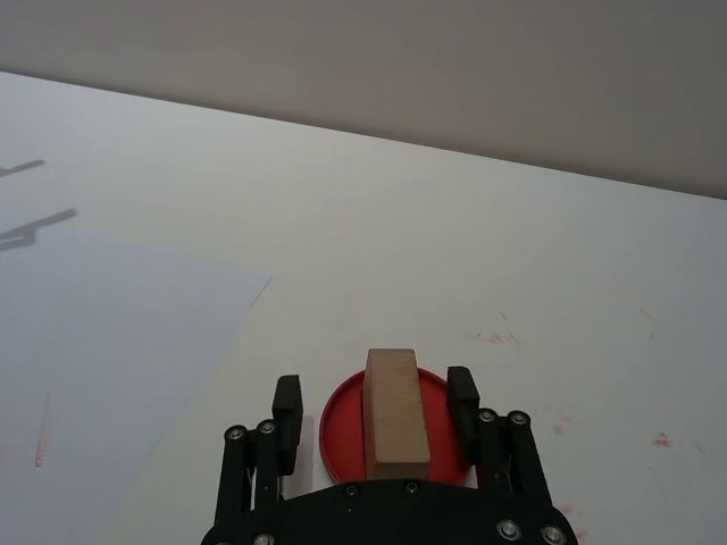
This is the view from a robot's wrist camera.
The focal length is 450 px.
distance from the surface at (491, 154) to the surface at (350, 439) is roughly 28.1 cm
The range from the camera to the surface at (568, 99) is 32.2 cm.
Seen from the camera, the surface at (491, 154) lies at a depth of 37.5 cm.
